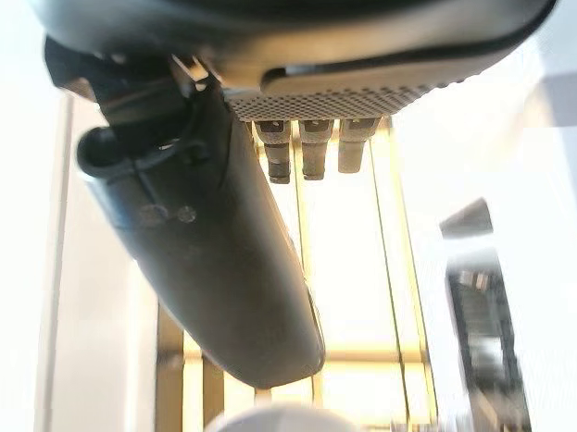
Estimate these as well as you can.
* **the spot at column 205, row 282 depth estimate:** 7 cm
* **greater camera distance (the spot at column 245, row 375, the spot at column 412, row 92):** the spot at column 245, row 375
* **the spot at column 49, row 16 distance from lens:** 4 cm
